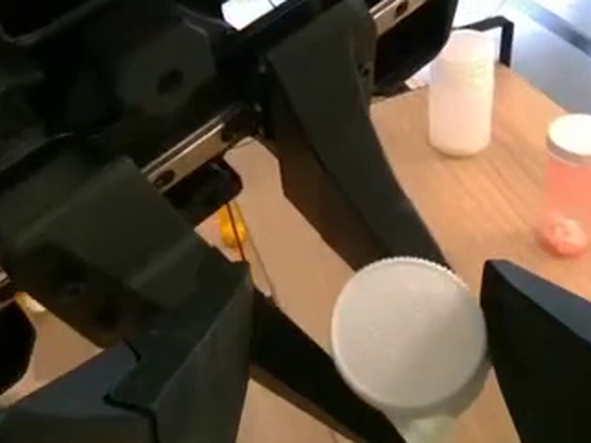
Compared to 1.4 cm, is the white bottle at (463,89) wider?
Yes.
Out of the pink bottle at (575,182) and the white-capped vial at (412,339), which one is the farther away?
I think the pink bottle.
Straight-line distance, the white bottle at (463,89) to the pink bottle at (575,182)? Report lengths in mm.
~85 mm
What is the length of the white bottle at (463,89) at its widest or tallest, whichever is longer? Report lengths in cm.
That's around 6.7 cm.
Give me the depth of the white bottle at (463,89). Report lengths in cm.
Roughly 30.3 cm from the viewpoint.
